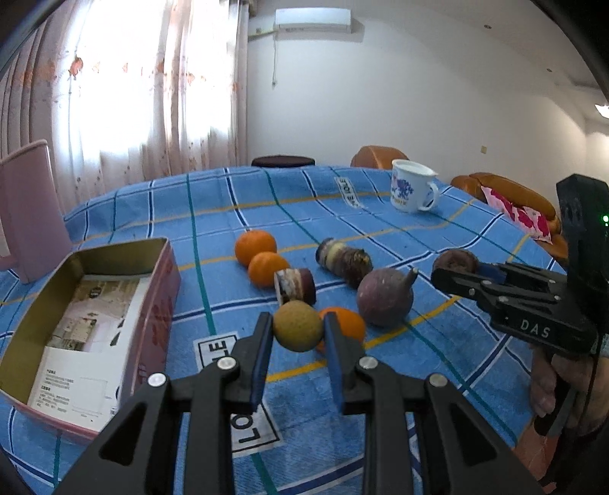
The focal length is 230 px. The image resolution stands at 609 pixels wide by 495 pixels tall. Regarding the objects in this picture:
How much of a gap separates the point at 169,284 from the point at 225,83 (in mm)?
2253

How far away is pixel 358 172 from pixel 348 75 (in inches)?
88.07

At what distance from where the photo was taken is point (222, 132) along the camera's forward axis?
5.911 feet

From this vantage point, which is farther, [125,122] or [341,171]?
[125,122]

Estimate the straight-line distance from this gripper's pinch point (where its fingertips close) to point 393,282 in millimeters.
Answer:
85

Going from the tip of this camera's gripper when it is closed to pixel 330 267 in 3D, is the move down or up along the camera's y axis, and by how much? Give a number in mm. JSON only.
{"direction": "up", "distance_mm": 27}

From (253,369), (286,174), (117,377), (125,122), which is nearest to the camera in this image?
(253,369)

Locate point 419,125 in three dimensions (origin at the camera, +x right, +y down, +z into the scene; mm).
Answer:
(1343, -1485, 2000)

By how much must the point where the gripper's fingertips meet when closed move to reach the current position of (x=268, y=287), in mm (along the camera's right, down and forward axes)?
(-27, -9, 90)

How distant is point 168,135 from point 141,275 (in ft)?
4.441

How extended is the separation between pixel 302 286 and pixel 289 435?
0.374ft

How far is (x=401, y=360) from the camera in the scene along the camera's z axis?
0.500ft

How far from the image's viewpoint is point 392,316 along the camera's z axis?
0.167 meters

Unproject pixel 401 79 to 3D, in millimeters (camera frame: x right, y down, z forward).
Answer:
(1118, -1944, 1747)

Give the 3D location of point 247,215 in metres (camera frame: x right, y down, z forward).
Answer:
(-0.082, -0.074, 0.374)

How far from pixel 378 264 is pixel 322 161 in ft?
7.885

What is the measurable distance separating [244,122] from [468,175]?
266.8cm

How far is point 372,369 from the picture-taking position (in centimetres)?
7.3

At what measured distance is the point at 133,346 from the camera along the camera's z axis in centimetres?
10.3

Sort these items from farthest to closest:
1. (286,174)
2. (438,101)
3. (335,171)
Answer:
(438,101)
(335,171)
(286,174)

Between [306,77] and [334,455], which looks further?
[306,77]

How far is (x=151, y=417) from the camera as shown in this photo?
46 mm

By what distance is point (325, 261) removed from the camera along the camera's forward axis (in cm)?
24.4

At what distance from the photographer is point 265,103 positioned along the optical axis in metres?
2.114

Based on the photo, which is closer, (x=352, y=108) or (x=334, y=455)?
(x=334, y=455)

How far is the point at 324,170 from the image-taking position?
0.475m

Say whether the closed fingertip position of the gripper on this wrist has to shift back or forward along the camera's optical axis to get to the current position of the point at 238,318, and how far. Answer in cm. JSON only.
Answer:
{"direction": "forward", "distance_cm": 5.6}
